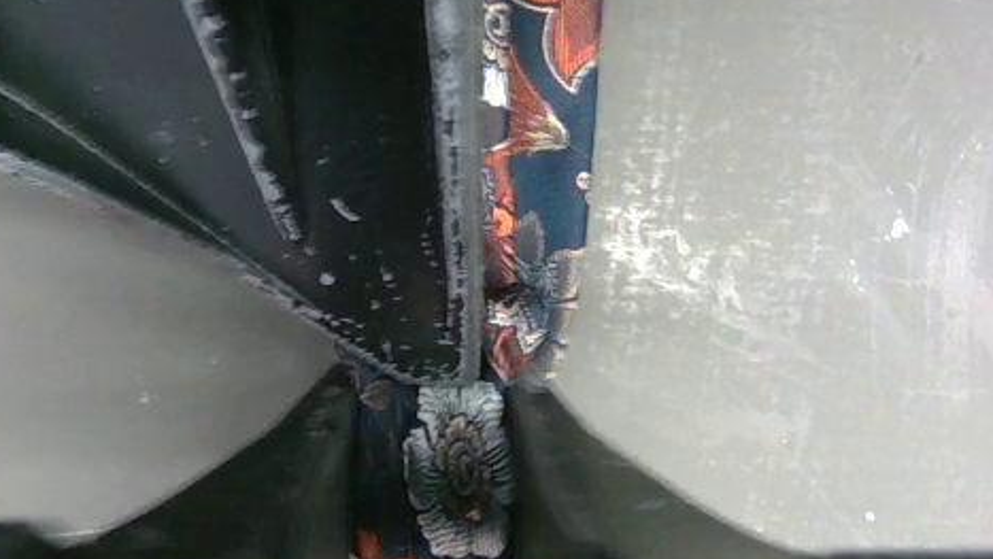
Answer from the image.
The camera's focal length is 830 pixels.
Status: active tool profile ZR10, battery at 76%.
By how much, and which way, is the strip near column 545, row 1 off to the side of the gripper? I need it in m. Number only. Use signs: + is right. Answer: 0.017
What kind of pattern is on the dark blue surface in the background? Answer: It has an ornate, floral-looking pattern in orange-red, grey and cream.
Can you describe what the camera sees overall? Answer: Two large pale grey surfaces, probably the gripper's fingers, fill the left and right sides of the view. Between them is a dark item with scuffed, greyish edges, and behind it is a dark blue surface with a colourful decorative pattern.
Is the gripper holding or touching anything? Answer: A dark, worn-edged item sits between the two pale jaws, but it isn't clear whether they are gripping it.
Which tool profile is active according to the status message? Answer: The active tool profile is ZR10.
